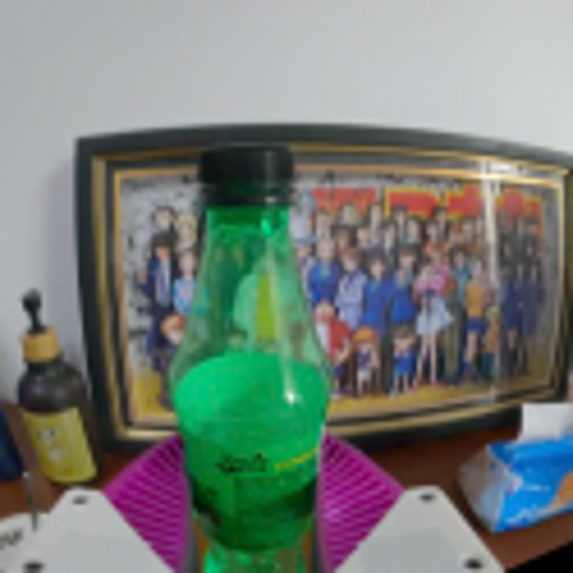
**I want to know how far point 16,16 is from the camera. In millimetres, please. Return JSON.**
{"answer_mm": 340}

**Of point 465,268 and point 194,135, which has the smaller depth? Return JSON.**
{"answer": "point 194,135"}

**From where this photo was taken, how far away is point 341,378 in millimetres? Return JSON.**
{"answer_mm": 425}

